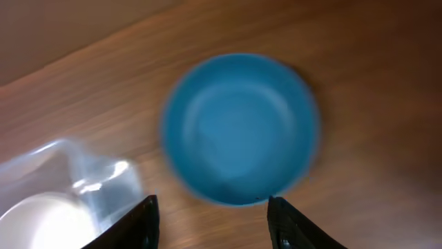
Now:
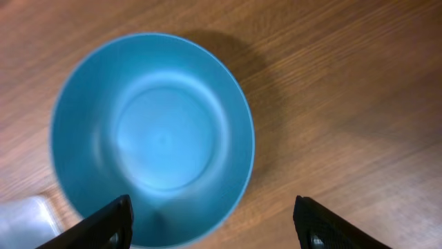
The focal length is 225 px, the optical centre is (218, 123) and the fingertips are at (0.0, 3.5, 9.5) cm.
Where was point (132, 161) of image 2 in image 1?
[208, 146]
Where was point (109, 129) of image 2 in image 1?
[194, 116]
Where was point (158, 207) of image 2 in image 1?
[225, 181]
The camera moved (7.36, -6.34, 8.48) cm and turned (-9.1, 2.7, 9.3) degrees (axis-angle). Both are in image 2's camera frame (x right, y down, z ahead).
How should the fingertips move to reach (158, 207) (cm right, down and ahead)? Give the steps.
Match in image 1: (225, 181)
Lens distortion: small
Without the rotation = (225, 181) rotated by (9.1, -2.7, -9.3) degrees = (221, 143)
Disparity in y = 143 - 207 = -64 px
Pixels from centre = 143 - 123 = 20 px
Depth = (focal length * move down - pixels from centre * move ahead) / disparity = (225 * (-6.34) - 20 * 8.48) / (-64) = (-1426.5 - 169.6) / (-64) = -1596.1 / (-64) = 24.9 cm
Right of the camera = (x - centre x) * depth / focal length = (158 - 218) * 24.9 / 225 = -6.6 cm
Down from the camera = (y - centre y) * depth / focal length = (207 - 123) * 24.9 / 225 = 9.3 cm
From the fingertips = (right, down, depth) - fingertips = (-6.6, 9.3, 24.9) - (0.0, 3.5, 9.5) = (-6.6, 5.8, 15.4) cm
Would closing now pinch that exact spot? no
